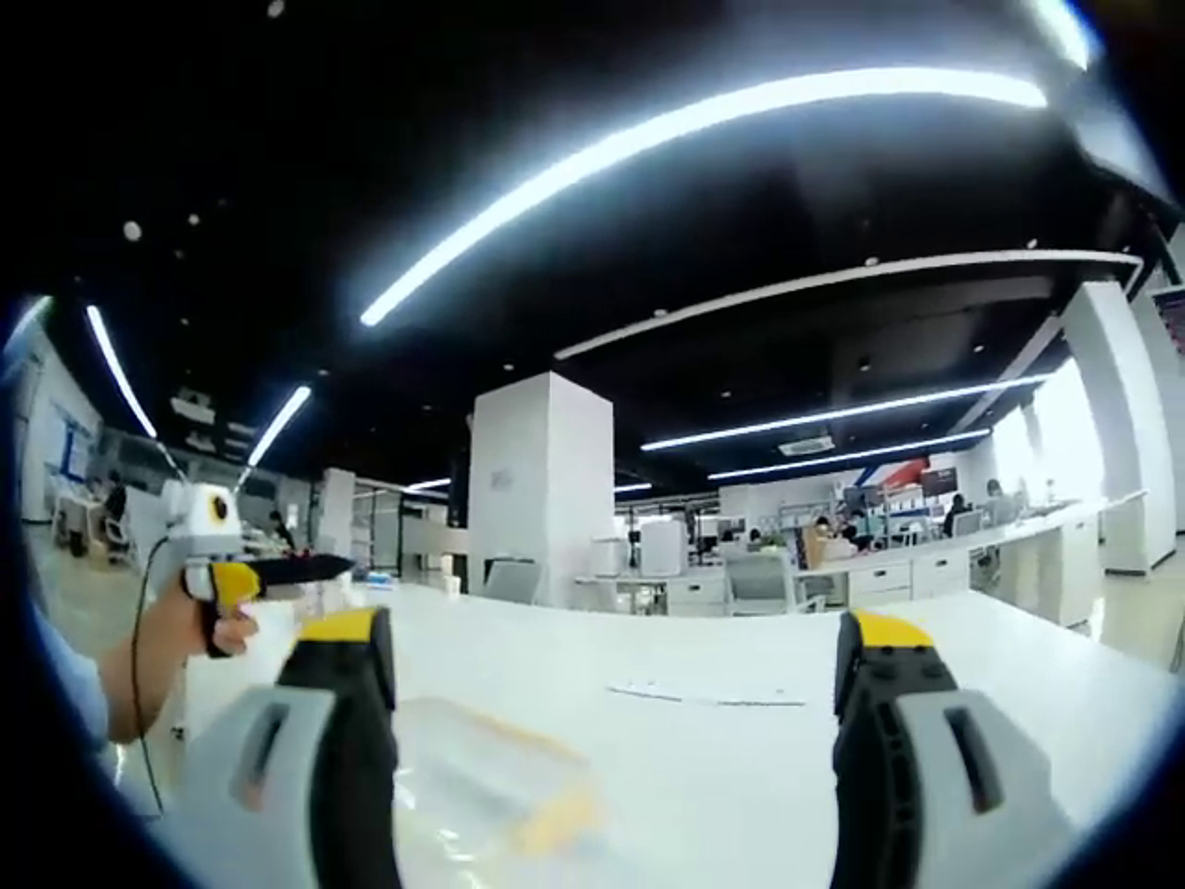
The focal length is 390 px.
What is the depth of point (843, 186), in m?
1.775
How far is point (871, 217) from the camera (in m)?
1.957
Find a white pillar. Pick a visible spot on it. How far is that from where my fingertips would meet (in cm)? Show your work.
Where the fingertips would meet: at (647, 607), depth ≈ 12.8 cm
White pillar: at (541, 463), depth ≈ 338.8 cm
Ahead = object depth − fingertip depth = 338.8 − 12.8 = 326.0 cm
Right of the fingertips ≈ -65.4 cm
Down from the fingertips ≈ 7.7 cm
Distance = √(ahead² + right² + down²) = √(326.0² + (-65.4)² + 7.7²) = 332.6 cm
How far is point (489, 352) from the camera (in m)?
3.579
